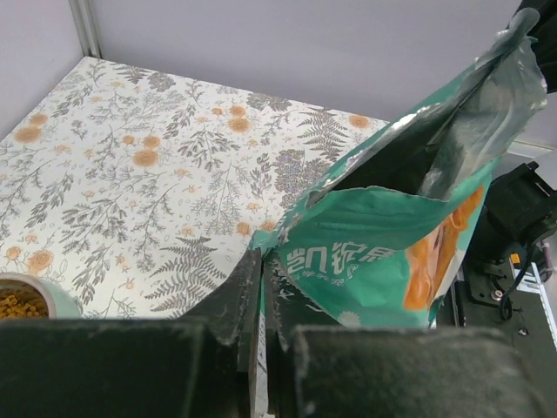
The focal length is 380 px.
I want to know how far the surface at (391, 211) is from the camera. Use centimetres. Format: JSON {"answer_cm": 13.3}
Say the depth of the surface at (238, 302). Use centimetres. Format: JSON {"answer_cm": 9.2}
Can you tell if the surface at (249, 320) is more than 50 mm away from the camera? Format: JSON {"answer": true}
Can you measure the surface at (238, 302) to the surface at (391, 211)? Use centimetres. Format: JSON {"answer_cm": 6.8}
